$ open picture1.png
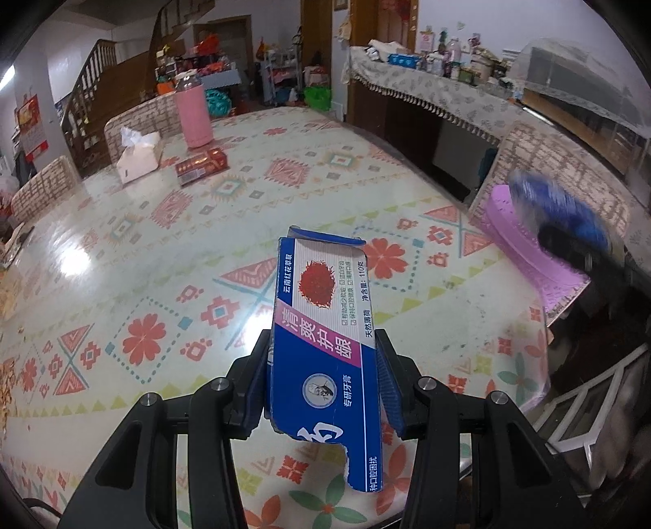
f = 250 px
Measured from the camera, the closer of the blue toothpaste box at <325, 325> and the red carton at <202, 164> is the blue toothpaste box.
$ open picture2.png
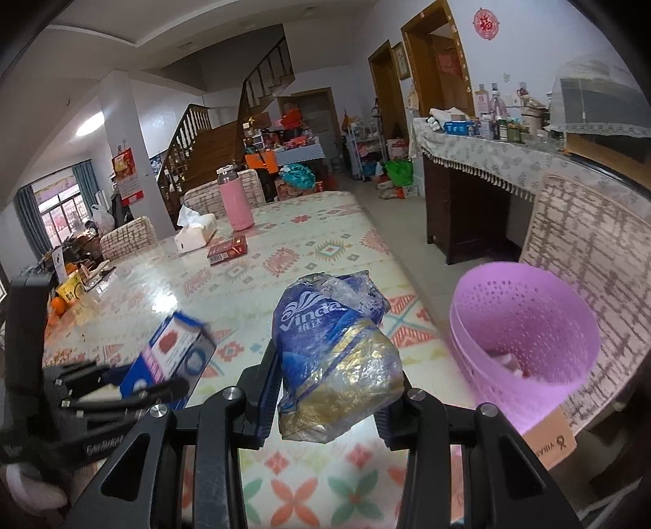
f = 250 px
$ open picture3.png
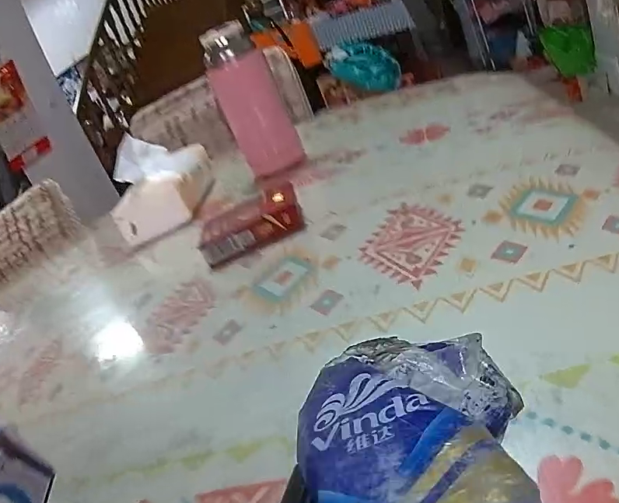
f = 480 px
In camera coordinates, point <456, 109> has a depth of 526 mm.
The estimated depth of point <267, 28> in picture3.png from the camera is 2647 mm.
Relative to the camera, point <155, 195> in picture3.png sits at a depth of 525 mm.
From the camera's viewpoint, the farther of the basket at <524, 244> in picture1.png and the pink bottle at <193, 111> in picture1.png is the pink bottle.
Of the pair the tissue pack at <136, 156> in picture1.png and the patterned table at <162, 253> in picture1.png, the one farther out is the tissue pack.
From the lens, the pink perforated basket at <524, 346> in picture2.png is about 296 mm away.
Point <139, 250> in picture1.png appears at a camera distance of 256 mm.
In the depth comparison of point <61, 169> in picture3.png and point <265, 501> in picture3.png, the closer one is point <265, 501> in picture3.png.
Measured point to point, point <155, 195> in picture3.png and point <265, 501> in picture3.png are 411 mm apart.
